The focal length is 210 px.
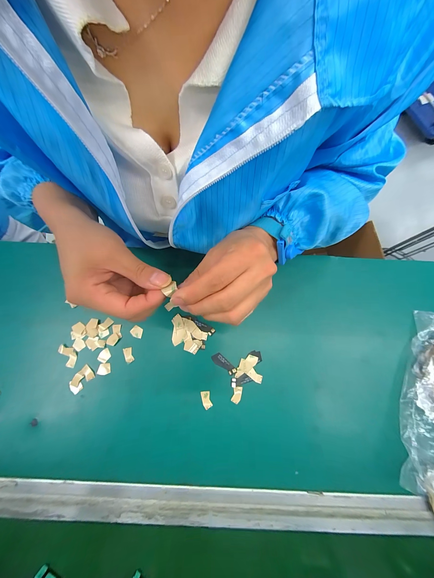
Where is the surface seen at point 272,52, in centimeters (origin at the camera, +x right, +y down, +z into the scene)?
(2.9, -12.5, 11.0)

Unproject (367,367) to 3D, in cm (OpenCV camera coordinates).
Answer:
(20.7, 10.9, 28.7)

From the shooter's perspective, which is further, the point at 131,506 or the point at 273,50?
the point at 131,506

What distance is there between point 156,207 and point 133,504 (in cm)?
33.2

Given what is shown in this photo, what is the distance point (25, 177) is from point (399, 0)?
0.327 m

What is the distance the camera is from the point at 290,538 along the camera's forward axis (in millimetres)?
264

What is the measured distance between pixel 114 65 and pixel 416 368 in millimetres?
440

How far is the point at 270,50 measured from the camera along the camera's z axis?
0.360 feet

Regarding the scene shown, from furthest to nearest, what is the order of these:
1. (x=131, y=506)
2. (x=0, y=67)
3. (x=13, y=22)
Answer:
(x=131, y=506) > (x=0, y=67) > (x=13, y=22)

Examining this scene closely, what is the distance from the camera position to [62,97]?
12.3cm

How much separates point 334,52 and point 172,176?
0.410ft

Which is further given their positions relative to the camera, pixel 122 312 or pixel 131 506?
pixel 131 506

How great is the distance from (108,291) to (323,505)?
338 millimetres

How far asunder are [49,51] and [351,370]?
406 millimetres

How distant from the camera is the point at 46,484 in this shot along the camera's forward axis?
0.245 metres

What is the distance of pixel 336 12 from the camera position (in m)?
0.101

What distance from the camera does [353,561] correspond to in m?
0.252

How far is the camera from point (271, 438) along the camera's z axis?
25.5cm

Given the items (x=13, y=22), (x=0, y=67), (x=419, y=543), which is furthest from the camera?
(x=419, y=543)

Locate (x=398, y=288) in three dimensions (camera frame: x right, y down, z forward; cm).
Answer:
(27.6, -0.1, 31.7)

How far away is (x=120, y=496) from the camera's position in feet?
0.792

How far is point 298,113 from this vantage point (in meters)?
0.124
